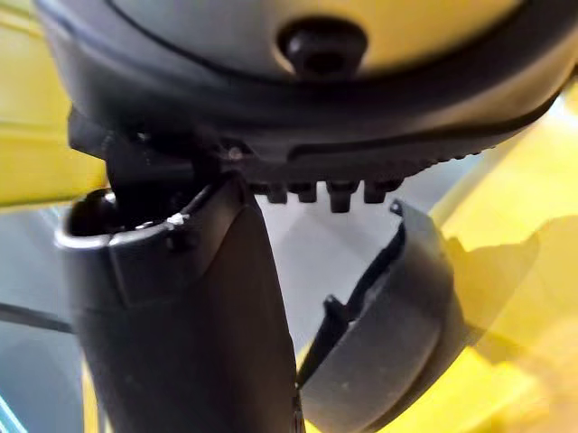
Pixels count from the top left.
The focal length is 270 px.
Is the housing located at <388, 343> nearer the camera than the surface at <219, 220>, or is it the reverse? The surface at <219, 220> is closest.
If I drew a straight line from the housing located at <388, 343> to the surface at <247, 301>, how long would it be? Around 57 millimeters, point to point.
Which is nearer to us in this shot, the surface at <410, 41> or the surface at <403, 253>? Should be the surface at <410, 41>.
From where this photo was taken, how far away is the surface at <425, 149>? About 66 millimeters from the camera.
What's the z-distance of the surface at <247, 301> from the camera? Depth: 70 millimeters.
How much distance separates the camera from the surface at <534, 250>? I'd say 107 millimeters.
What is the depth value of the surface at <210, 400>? Depth: 62 millimeters.
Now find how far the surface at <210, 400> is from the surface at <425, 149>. Just about 77 millimeters.
